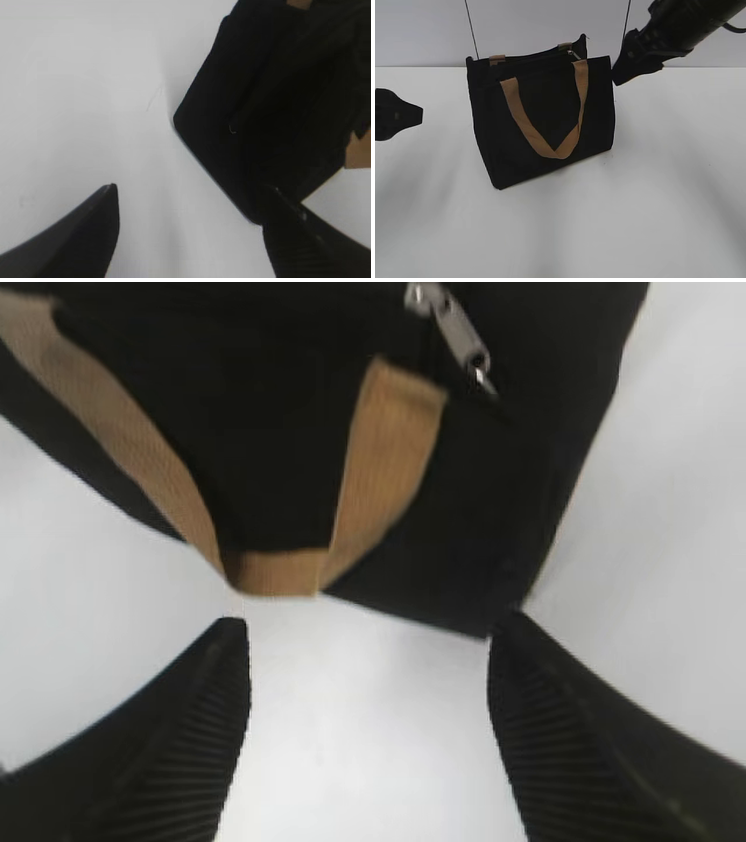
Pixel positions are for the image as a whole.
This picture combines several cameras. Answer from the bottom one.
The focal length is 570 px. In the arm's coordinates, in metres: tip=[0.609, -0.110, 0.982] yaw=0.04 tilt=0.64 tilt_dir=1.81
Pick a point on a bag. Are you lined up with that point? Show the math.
Bag: at (513, 458)
Going straight down, the gripper lands at: (412, 657)
Error right in the picture: about 0.050 m
Error up in the picture: about 0.088 m
Picture right, in the arm's axes = (cos(yaw), sin(yaw)) = (cos(0.04), sin(0.04)) = (0.999, 0.040)
Picture up, in the arm's axes = (-sin(yaw), cos(yaw)) = (-0.040, 0.999)
Move = error right * picture right + error up * picture up = 0.050 * (0.999, 0.040) + 0.088 * (-0.040, 0.999) = (0.046, 0.090) m
Target = tip + move = (0.609, -0.110) + (0.046, 0.090) = (0.655, -0.020) m
Length of the move = sqrt(0.046^2 + 0.090^2) = 0.101 m
Lined up (within 0.02 m)? 0.101 >= 0.02, so no
